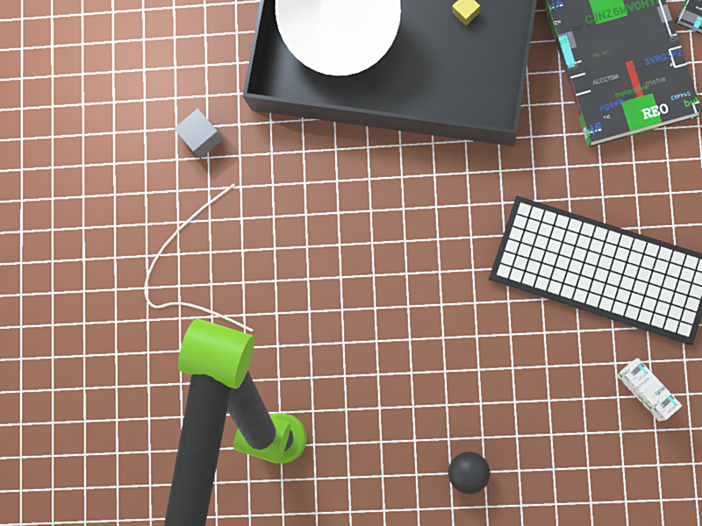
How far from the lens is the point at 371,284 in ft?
5.84

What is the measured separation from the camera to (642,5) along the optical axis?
177.5 centimetres

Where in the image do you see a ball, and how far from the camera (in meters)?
[469,472], 1.666 meters

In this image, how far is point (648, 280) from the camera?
5.669 ft

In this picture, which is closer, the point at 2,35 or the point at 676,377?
the point at 676,377

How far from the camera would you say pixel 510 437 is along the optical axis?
1.73 metres

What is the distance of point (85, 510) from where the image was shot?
1768 millimetres

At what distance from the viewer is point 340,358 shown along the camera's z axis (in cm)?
176.7

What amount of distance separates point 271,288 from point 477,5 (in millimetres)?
519

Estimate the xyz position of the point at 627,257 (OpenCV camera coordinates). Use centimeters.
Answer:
(39.6, -0.8, 173.6)

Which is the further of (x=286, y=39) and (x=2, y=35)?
(x=2, y=35)

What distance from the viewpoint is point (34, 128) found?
1.87 meters

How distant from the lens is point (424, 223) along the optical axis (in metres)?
1.79

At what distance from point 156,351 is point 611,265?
67.5cm

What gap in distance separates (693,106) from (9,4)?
3.469ft

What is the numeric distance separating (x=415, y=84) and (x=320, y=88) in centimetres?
14.3

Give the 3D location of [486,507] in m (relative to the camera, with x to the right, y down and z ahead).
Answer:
(0.192, 0.345, 1.714)
